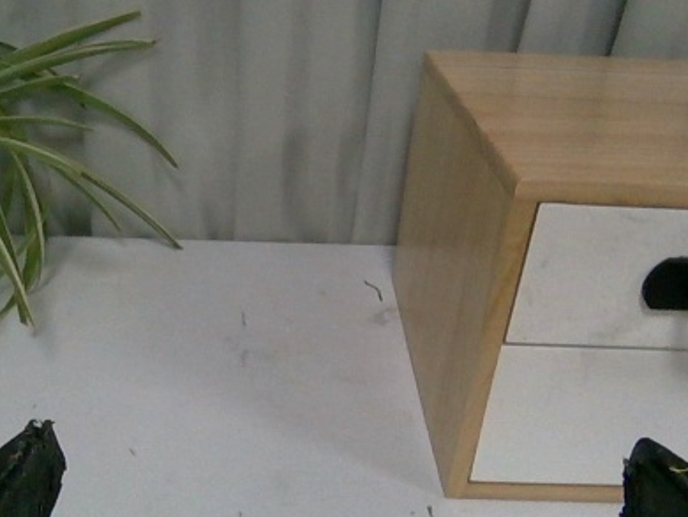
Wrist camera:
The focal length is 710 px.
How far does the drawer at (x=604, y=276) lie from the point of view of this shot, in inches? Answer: 14 inches
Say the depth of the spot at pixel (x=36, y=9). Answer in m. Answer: 0.58 metres
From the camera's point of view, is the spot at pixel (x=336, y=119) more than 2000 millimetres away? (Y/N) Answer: N
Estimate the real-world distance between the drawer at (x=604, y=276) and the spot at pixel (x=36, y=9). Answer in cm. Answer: 50 centimetres
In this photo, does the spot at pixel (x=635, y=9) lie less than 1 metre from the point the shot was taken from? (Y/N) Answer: Y
